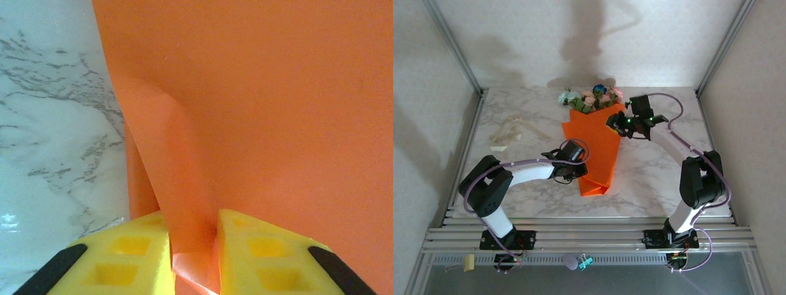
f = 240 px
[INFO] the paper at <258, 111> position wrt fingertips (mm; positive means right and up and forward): 26, 34, 32
